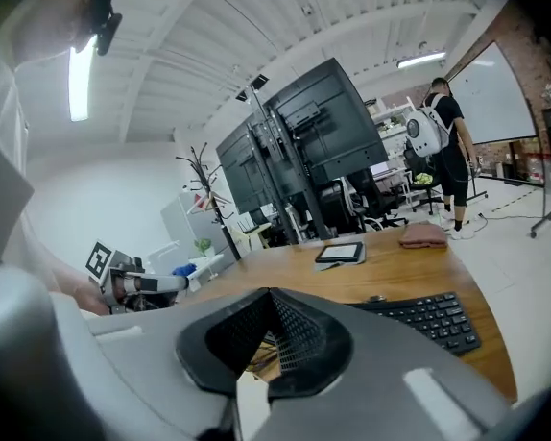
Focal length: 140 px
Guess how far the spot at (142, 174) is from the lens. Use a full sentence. Along the camera's viewing axis, the spot at (142, 174) is 157.8 centimetres out.
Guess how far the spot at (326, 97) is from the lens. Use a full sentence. Along the camera's viewing axis, the spot at (326, 97) is 64.1 centimetres out.
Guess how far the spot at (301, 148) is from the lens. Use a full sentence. Along the camera's viewing axis, the spot at (301, 148) is 81.8 centimetres out.
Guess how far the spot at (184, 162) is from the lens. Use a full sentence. Along the camera's viewing axis, the spot at (184, 162) is 210.3 centimetres out.
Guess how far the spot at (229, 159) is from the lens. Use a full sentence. Along the camera's viewing axis, the spot at (229, 159) is 117.2 centimetres out.
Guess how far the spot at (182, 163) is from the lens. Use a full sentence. Along the camera's viewing axis, the spot at (182, 163) is 212.6 centimetres out.
